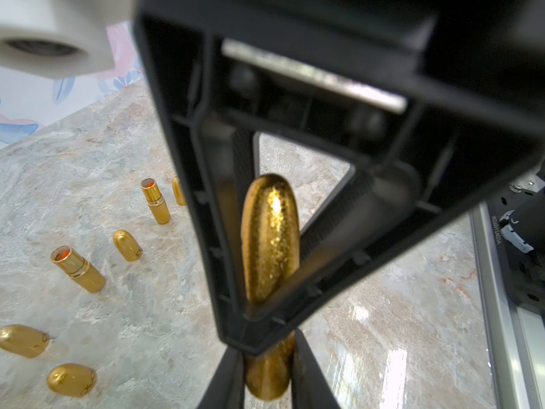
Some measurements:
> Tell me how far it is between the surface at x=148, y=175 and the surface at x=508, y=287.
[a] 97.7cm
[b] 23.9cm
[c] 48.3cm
[c]
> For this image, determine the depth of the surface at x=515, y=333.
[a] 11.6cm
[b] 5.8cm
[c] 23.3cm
[c]
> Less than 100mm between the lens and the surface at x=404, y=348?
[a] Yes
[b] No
[b]
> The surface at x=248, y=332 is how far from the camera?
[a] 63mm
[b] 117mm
[a]
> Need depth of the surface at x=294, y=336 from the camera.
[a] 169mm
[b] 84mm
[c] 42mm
[b]
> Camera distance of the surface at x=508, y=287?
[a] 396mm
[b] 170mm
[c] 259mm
[c]
